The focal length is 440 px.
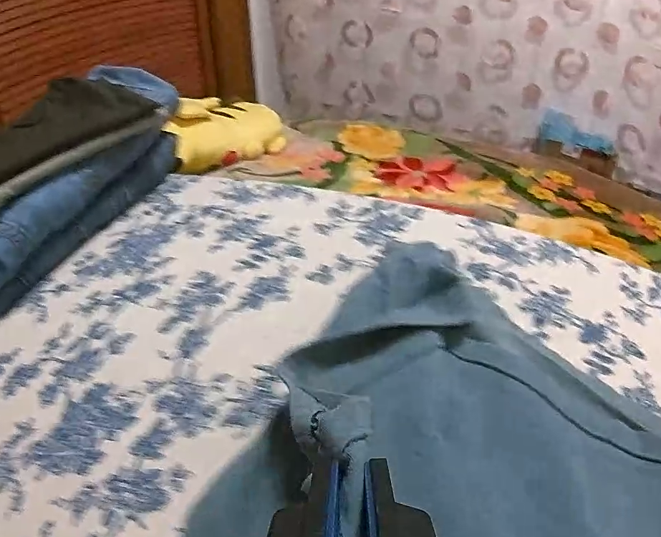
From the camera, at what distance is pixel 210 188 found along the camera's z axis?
1.280 feet

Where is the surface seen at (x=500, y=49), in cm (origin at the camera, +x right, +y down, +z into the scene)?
(67.1, -94.5, 165.3)

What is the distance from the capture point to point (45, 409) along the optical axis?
19.3 cm

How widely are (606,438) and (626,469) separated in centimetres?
1.6

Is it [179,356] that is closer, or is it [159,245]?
[179,356]

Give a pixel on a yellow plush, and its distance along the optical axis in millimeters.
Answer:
(224,130), 1026 millimeters

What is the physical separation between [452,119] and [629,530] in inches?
78.22

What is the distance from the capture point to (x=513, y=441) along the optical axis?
15.6 cm

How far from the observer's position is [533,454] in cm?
15.0

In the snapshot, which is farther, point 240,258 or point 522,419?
point 240,258

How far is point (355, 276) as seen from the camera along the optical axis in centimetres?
27.2

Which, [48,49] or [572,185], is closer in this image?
[48,49]

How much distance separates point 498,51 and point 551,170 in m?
0.811

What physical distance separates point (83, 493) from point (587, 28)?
2013mm

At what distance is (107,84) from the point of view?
0.349 metres

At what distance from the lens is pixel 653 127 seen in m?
1.465

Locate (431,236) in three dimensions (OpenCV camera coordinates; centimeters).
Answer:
(6.8, -2.3, 30.9)

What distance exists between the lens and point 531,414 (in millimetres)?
165
